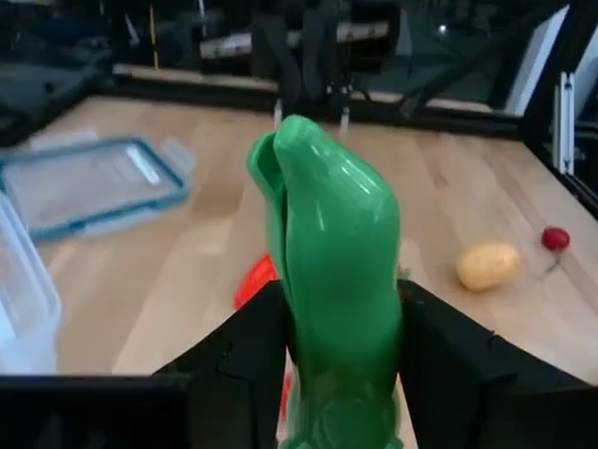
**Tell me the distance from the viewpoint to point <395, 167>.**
55.3 centimeters

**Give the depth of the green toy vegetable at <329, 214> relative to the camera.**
8.0 centimeters

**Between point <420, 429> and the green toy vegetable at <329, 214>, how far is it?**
4.8 centimeters

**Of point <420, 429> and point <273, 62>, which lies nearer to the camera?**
point <420, 429>

